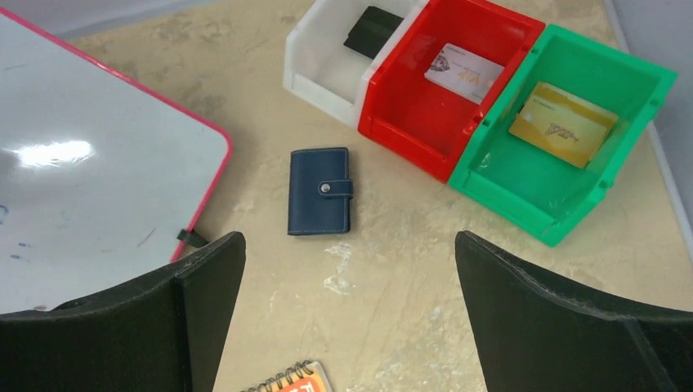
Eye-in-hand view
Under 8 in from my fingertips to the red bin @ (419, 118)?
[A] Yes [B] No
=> B
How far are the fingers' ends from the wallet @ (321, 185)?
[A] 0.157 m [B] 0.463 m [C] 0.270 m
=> C
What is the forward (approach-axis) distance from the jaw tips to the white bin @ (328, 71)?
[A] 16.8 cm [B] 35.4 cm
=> B
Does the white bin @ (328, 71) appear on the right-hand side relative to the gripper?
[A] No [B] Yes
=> A
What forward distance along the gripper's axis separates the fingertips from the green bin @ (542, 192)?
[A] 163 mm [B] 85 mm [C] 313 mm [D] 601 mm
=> A
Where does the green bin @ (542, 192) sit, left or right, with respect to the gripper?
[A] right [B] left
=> A
